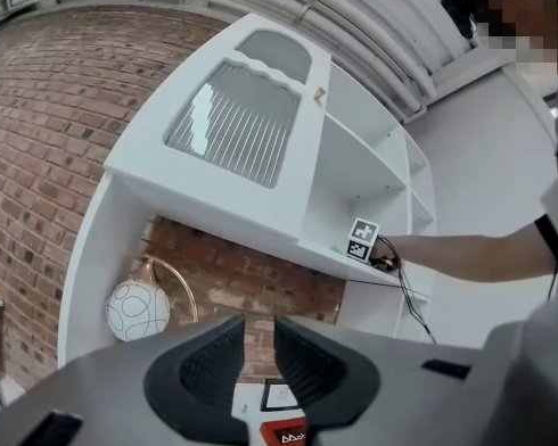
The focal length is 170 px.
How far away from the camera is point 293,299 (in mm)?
607

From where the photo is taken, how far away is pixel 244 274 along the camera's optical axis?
54.0cm

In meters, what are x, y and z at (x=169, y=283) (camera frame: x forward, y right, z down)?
(0.430, -0.323, 0.181)

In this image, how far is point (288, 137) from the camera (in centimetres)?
29.6

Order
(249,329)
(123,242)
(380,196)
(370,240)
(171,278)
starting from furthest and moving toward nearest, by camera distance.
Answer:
(380,196) > (249,329) > (171,278) > (370,240) > (123,242)

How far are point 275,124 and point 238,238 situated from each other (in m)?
0.262

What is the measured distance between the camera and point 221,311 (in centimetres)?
48.8

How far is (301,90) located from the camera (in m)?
0.330

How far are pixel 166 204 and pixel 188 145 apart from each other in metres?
0.114

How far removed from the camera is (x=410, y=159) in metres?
0.749

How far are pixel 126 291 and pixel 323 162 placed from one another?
0.617 m

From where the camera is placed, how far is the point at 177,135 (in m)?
0.212

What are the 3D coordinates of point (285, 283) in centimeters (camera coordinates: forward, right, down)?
(60.2, 2.5, 22.1)

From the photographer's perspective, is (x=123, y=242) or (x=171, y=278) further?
(x=171, y=278)

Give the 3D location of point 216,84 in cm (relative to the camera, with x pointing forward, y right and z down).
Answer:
(25.4, -10.6, -25.5)

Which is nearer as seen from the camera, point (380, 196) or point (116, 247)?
point (116, 247)

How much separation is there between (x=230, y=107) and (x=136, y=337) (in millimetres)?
447

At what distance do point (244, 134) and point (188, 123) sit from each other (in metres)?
0.090

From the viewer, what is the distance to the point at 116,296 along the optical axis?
217 mm

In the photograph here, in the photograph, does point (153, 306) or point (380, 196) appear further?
point (380, 196)

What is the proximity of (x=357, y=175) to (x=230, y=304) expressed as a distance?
0.599m

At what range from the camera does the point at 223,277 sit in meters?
0.508

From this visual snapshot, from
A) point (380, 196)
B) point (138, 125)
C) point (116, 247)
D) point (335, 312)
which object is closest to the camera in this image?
point (138, 125)
